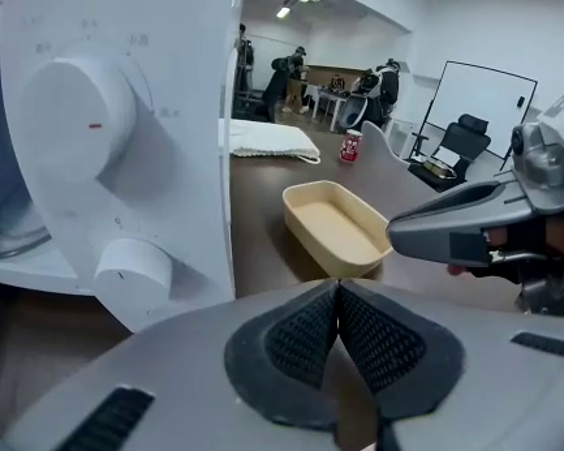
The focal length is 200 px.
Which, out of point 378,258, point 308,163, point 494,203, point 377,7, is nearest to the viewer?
point 494,203

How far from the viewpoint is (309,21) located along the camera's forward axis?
332.0cm

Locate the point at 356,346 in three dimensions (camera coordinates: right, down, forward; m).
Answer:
(0.035, 0.064, 0.093)

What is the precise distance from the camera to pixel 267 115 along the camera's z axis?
193.4 centimetres

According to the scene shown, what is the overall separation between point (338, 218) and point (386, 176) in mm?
284

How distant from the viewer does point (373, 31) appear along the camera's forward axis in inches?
86.09

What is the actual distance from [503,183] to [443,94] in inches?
109.67

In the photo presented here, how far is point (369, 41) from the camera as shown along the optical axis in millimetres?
2349

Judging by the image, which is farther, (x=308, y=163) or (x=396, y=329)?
(x=308, y=163)

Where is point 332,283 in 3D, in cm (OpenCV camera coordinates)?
(2.8, 3.4, 11.1)

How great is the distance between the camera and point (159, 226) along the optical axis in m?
0.087

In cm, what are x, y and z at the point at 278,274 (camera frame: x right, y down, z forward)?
(-0.5, 5.6, 23.3)

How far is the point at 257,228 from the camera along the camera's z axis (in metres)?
0.283

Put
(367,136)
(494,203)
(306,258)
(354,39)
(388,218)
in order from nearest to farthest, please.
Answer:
(494,203), (306,258), (388,218), (367,136), (354,39)

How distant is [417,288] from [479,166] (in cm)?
227.7

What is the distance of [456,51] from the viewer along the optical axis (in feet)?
3.832

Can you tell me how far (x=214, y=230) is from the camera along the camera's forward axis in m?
0.095

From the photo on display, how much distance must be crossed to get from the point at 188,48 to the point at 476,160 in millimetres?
2504

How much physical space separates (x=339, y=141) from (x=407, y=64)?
9.351 ft

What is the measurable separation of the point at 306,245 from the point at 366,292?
0.163 metres

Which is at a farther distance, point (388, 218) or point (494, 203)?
point (388, 218)

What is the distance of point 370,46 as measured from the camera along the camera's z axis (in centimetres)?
236.1
